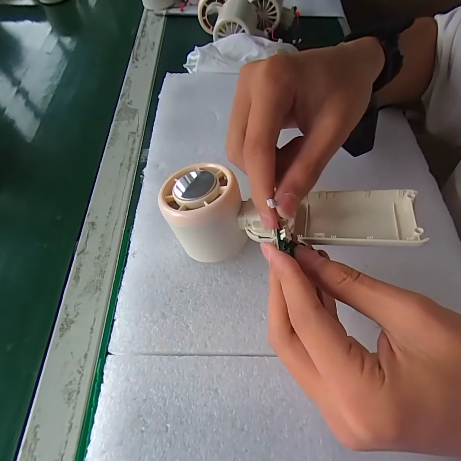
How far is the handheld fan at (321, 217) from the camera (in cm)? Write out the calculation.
Edge pixels: (161, 214), (416, 194)
True size: about 17.5 cm
Size in the image = sqrt((416 - 161)^2 + (214 - 194)^2) = 256 px
Focal length: about 280 px
Distance from the camera = focal length * true size / size in the image = 280 * 17.5 / 256 = 19.1 cm
